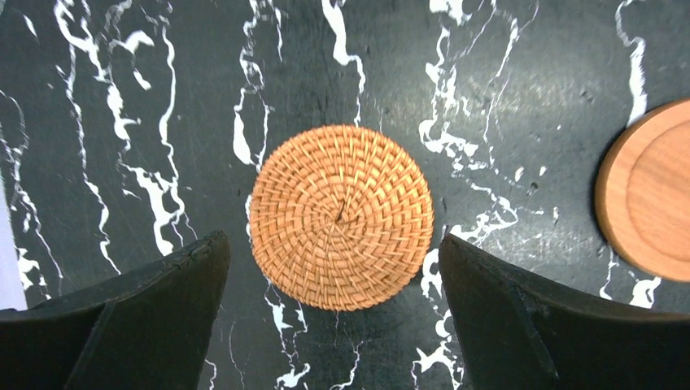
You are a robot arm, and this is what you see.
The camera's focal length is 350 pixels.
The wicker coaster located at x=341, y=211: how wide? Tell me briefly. The wicker coaster located at x=341, y=211: about 3.8 inches.
